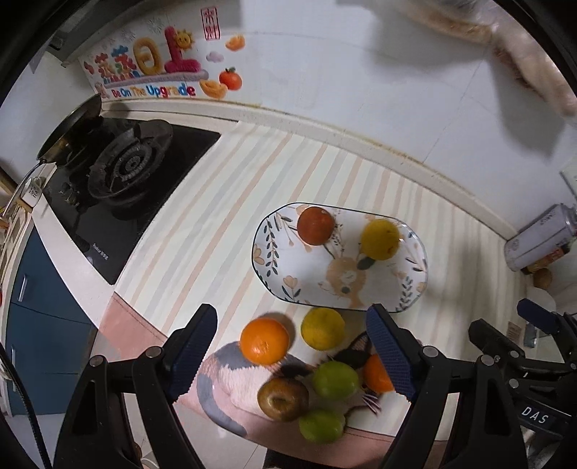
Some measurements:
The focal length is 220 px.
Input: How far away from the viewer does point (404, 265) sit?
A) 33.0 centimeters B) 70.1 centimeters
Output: A
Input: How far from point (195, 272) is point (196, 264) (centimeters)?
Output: 1.3 centimeters
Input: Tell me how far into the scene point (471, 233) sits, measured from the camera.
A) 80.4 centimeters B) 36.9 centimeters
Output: B
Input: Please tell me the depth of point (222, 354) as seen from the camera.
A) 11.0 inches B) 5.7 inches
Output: A
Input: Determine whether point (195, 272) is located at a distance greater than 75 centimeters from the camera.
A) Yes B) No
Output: B
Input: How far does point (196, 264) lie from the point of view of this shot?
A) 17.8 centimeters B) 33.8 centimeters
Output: B
